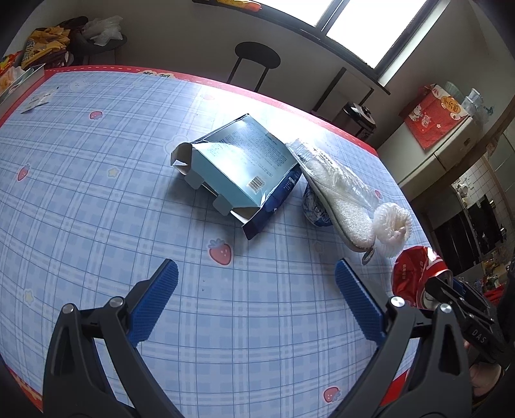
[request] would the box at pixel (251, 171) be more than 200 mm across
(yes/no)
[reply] No.
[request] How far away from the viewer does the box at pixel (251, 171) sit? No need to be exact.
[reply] 251 mm.
